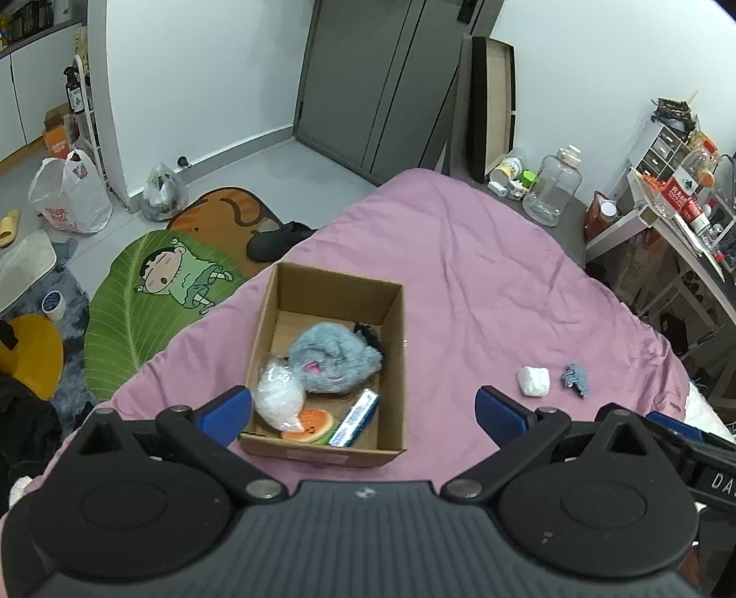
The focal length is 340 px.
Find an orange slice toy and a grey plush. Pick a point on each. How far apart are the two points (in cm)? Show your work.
Orange slice toy: at (310, 421), depth ≈ 34.4 cm
Grey plush: at (331, 359), depth ≈ 36.3 cm
Offset in the image plane ≈ 6.7 cm
Depth offset = 36.3 - 34.4 = 1.9 cm
Distance = √(offset in the image plane² + depth offset²) = √(6.7² + 1.9²) = 7.0 cm
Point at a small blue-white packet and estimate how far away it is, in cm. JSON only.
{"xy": [356, 416], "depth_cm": 33.7}
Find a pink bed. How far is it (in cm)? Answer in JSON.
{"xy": [483, 276], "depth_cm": 57.2}
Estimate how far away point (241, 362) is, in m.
0.387
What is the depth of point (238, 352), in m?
0.393
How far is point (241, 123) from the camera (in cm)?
127.0
